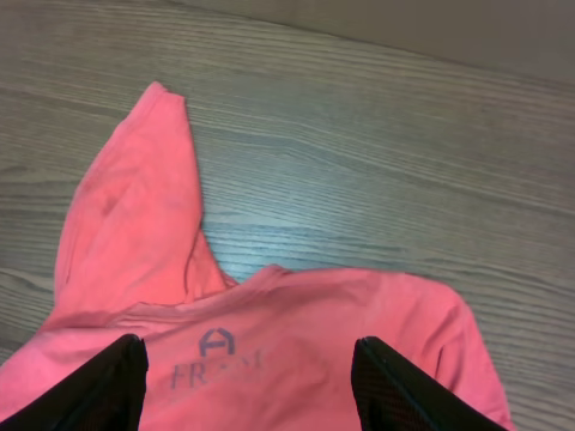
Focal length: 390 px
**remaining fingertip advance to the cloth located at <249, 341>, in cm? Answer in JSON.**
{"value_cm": 25.4}

